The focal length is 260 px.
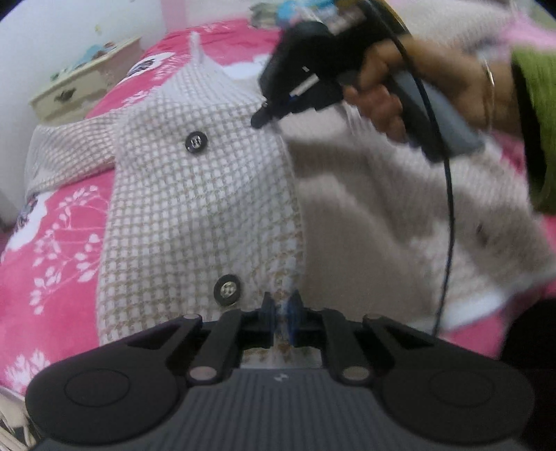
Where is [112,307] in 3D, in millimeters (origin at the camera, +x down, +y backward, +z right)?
(57, -169, -134)

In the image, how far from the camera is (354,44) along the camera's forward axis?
15.6cm

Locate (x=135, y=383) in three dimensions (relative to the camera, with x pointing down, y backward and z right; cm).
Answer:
(3.7, -4.9, -3.6)

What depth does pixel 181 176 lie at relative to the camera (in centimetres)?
25.3

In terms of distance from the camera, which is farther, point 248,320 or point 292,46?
point 292,46

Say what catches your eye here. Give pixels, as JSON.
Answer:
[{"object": "pink flowered bedspread", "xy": [52, 256]}, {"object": "black cable", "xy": [450, 208]}, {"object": "green sleeve", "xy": [539, 121]}, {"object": "cream bedside cabinet", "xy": [80, 83]}]

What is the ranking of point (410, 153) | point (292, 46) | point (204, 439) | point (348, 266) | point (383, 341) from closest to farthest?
point (204, 439), point (383, 341), point (292, 46), point (348, 266), point (410, 153)

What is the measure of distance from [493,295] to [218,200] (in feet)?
0.936

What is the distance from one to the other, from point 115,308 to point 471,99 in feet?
1.036

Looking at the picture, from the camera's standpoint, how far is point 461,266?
0.202 metres

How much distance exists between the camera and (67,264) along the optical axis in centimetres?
22.8

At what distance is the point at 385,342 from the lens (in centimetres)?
7.1

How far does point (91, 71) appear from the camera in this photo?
69.1cm

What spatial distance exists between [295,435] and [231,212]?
0.196 m

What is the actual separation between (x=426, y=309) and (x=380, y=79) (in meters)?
0.191

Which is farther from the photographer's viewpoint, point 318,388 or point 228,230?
point 228,230

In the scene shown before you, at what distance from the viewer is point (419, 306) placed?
0.624 ft

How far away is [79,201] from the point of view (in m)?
0.283
